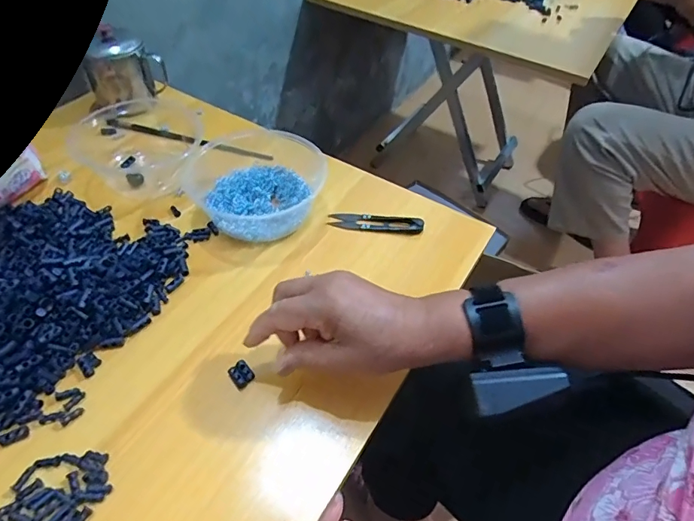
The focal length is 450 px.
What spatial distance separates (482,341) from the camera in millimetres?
313

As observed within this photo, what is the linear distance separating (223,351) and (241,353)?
1.8 cm

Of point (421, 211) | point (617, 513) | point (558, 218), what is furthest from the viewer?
point (558, 218)

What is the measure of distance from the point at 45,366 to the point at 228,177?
0.825 ft

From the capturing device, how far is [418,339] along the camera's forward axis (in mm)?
314

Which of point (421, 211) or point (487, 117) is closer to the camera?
point (421, 211)

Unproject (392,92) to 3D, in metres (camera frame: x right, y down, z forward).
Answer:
(0.147, -0.539, 1.441)

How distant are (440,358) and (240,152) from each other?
1.182ft

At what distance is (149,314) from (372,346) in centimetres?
21.1

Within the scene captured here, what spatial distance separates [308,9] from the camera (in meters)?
0.933

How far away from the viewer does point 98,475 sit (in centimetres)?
31.5

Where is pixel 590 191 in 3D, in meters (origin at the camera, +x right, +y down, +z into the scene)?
(0.433, -0.123, 0.797)

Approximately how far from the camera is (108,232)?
0.461 meters

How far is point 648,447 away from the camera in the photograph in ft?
1.030

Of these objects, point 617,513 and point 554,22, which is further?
point 554,22

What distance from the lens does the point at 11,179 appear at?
46.2 cm

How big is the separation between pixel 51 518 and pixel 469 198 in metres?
1.229

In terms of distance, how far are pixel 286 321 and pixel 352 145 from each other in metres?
1.073

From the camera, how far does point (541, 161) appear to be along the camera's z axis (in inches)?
53.59

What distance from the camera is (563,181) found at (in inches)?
31.38

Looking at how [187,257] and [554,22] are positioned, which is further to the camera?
[554,22]

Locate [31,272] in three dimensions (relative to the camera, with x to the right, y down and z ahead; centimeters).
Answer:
(-27.5, 1.0, 39.0)

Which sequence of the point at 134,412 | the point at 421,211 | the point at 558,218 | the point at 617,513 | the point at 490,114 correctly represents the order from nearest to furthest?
1. the point at 617,513
2. the point at 134,412
3. the point at 421,211
4. the point at 558,218
5. the point at 490,114
